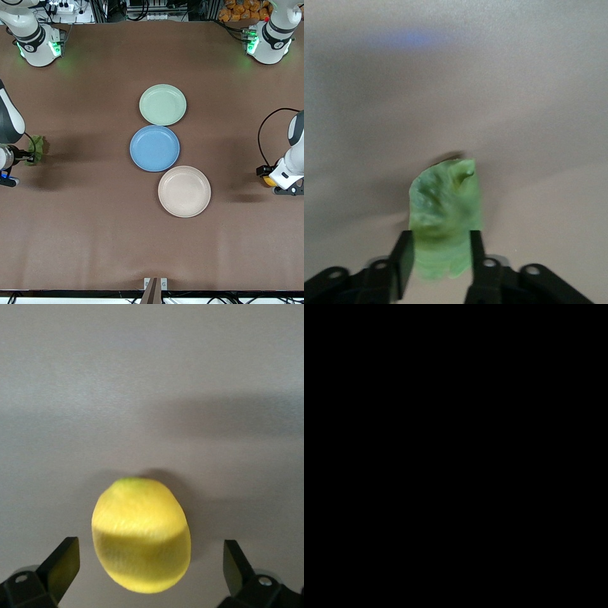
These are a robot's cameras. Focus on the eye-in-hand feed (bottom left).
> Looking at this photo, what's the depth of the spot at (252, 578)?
Close to 10.5 centimeters.
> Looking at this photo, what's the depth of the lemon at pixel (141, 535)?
Close to 14.2 centimeters.
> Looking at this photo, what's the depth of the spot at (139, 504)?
Close to 14.5 centimeters.
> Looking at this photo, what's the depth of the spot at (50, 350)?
Close to 18.6 centimeters.
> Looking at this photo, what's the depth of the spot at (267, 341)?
Close to 16.7 centimeters.
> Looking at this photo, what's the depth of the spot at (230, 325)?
Close to 16.8 centimeters.
